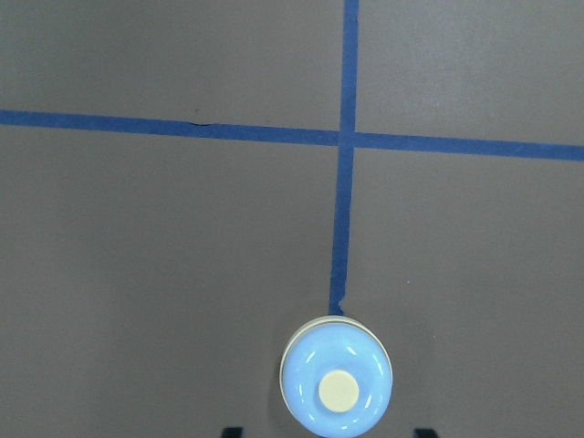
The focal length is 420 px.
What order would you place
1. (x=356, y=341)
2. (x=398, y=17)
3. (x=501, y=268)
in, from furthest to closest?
(x=398, y=17) > (x=501, y=268) > (x=356, y=341)

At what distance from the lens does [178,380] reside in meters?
0.253

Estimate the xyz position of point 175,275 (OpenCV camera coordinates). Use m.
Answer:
(-0.072, 0.036, 0.260)

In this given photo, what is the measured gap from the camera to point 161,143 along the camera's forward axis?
0.271m

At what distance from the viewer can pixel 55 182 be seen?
26.9 cm

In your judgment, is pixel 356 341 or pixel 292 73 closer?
pixel 356 341

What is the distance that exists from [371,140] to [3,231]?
9.49 inches

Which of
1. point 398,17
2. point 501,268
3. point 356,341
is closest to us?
point 356,341

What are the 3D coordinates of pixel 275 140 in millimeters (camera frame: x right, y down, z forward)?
(-11, -49, 269)

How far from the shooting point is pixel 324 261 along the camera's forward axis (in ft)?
0.851

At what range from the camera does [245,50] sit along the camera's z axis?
0.276 meters

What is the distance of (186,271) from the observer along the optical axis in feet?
0.855

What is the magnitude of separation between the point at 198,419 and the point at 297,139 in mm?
181

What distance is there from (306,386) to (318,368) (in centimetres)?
1.1

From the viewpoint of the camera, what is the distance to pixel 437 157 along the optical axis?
0.870ft

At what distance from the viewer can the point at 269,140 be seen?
0.883 feet

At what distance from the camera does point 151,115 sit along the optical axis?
10.75 inches

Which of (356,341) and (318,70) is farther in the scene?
(318,70)

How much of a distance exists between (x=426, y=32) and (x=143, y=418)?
0.981 feet

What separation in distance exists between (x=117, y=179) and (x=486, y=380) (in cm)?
25.7

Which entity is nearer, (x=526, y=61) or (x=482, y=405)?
(x=482, y=405)

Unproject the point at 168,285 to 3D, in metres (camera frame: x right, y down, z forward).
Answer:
(-0.076, 0.042, 0.260)

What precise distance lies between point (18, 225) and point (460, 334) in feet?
0.926
